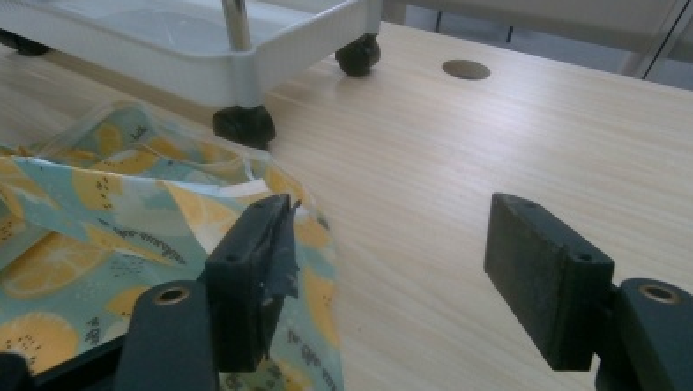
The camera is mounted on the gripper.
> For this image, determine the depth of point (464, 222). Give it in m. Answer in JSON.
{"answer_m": 0.232}
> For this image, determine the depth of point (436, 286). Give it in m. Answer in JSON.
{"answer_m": 0.198}
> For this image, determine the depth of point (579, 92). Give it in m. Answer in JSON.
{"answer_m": 0.366}
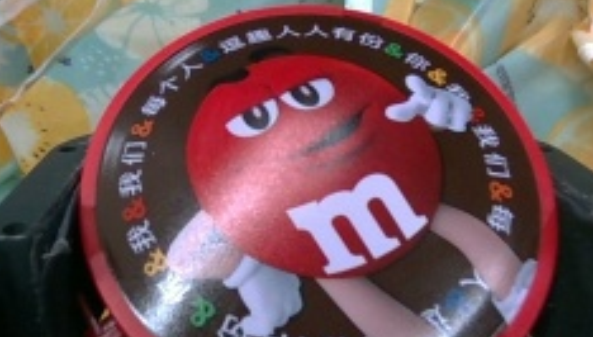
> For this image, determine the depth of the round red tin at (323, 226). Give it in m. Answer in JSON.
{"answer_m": 0.076}
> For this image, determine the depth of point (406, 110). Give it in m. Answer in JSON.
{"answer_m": 0.086}
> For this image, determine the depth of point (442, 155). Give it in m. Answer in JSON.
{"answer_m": 0.083}
